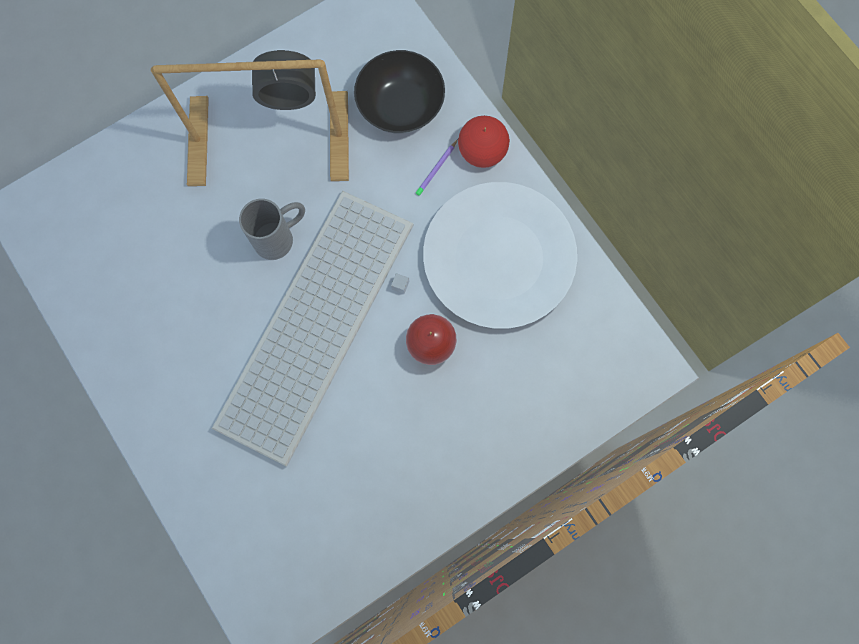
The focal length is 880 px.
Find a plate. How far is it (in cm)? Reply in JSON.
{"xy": [500, 255], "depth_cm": 142.6}
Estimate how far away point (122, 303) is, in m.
1.42
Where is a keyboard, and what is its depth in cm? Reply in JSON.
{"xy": [313, 328], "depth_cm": 138.7}
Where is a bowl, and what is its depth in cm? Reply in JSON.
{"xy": [399, 91], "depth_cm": 149.7}
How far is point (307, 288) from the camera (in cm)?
140.3
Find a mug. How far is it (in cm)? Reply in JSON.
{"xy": [265, 222], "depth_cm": 143.6}
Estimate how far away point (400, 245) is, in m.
1.42
